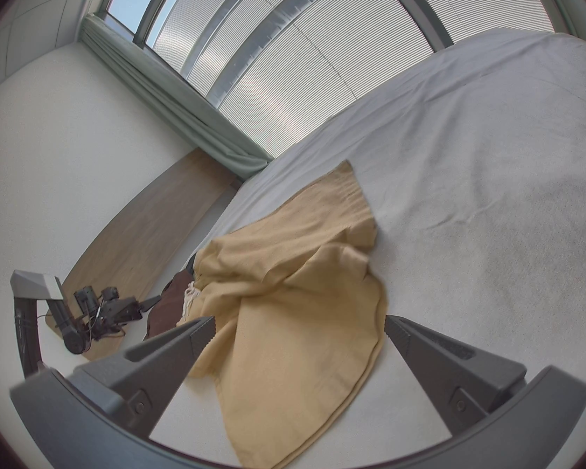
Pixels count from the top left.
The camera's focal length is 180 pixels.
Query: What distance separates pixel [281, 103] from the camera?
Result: 99 centimeters.
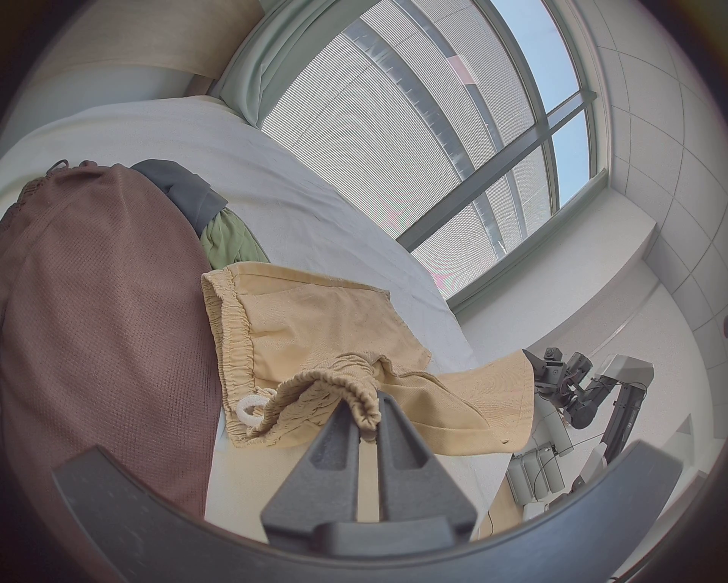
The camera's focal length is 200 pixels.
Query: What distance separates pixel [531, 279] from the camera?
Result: 165 centimeters.
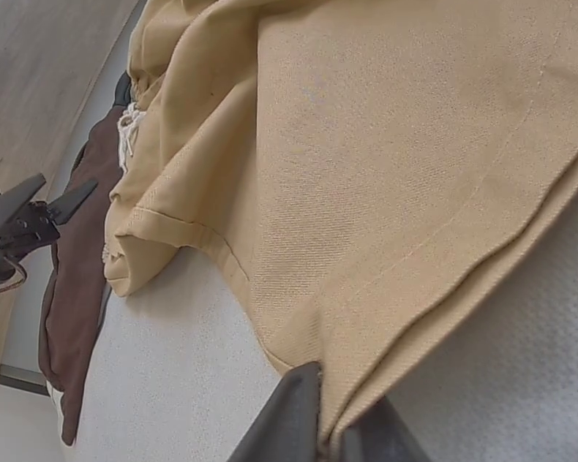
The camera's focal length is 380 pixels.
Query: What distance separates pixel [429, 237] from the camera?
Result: 9 centimeters.
